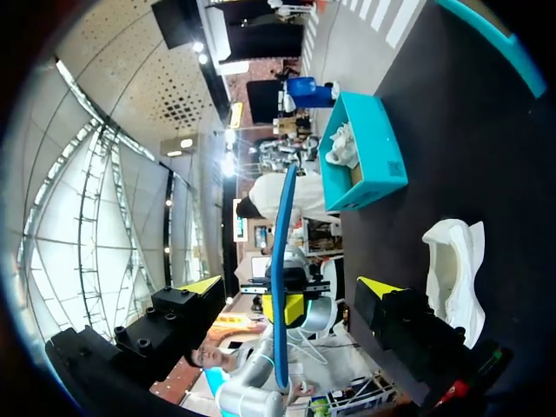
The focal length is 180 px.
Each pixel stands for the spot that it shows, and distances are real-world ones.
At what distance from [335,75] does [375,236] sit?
3216 millimetres

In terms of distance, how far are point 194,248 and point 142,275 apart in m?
2.647

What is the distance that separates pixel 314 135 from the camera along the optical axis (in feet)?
15.238

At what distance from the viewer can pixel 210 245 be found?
22.225 feet

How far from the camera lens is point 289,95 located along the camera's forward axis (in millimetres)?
2600

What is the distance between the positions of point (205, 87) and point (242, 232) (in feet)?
20.297

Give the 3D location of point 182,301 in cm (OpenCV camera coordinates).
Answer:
(-4.9, 4.0, 6.6)

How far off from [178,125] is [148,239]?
4.240 m

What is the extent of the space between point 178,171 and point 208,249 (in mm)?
3243

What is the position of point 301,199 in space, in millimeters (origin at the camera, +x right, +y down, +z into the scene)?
(85, -114, 1452)

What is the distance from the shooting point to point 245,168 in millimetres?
6546

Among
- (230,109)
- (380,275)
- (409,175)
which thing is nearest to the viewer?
(409,175)

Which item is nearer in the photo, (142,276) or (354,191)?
(354,191)

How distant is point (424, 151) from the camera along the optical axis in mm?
322

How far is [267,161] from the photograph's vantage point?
4879mm

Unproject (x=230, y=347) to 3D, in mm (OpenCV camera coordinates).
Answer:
(-1443, 3227, 3395)

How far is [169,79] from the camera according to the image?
3.952 metres

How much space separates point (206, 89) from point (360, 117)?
7.615 meters

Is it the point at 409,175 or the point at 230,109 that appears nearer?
the point at 409,175

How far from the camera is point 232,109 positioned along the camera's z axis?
574.4 centimetres

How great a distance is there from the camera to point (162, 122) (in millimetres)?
5040

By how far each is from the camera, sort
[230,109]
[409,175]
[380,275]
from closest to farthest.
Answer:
[409,175] → [380,275] → [230,109]

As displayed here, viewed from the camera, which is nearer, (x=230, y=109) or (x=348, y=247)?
(x=348, y=247)
